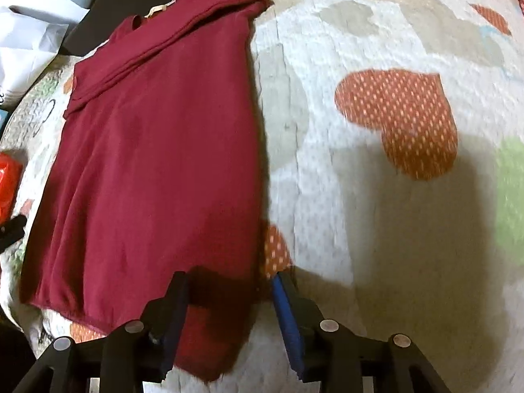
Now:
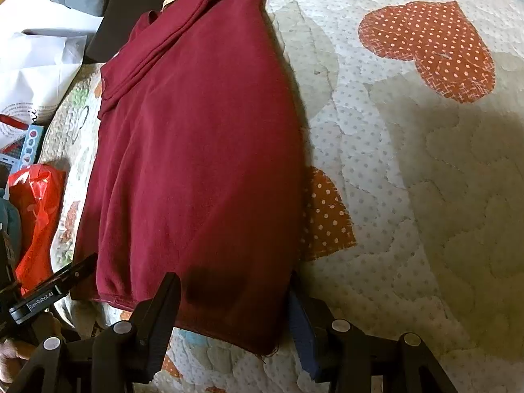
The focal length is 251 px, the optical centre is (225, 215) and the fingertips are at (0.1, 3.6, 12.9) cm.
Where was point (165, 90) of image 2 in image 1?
[136, 108]
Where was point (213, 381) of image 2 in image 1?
out of view
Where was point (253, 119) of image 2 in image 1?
[217, 166]
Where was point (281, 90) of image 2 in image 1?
[249, 141]
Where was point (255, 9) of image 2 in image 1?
[240, 45]
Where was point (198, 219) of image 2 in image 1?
[155, 251]
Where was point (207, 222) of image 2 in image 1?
[164, 256]
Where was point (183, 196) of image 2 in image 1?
[142, 224]
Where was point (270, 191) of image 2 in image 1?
[226, 240]
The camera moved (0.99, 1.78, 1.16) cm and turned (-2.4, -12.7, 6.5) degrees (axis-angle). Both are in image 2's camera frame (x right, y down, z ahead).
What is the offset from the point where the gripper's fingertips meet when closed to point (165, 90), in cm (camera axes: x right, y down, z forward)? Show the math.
Same point in image 1: (136, 108)
Lens distortion: too large to triangulate
Depth ≈ 22.7 cm
Right of the camera ≈ -6.2 cm
Down from the camera ≈ -12.7 cm
From the fingertips = (right, down, depth) - fingertips = (-6.2, -12.7, 22.7) - (0.1, 3.6, 12.9) = (-6.3, -16.3, 9.8) cm
Between the fingers? no
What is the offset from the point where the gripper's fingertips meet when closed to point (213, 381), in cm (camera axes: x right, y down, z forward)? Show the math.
Same point in image 1: out of view, so can't triangulate
Depth ≈ 14.5 cm
Right of the camera ≈ -0.9 cm
Down from the camera ≈ 11.5 cm
From the fingertips = (right, down, depth) - fingertips = (-0.9, 11.5, 14.5) - (0.1, 3.6, 12.9) = (-1.0, 7.9, 1.6) cm
Between the fingers? no
